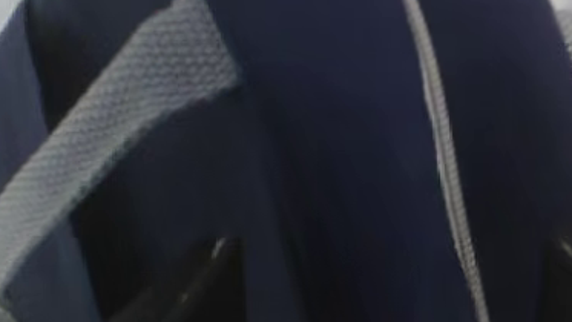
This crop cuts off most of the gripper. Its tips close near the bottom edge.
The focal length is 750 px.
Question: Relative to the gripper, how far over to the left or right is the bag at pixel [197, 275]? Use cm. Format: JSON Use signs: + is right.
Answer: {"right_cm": -2.7}

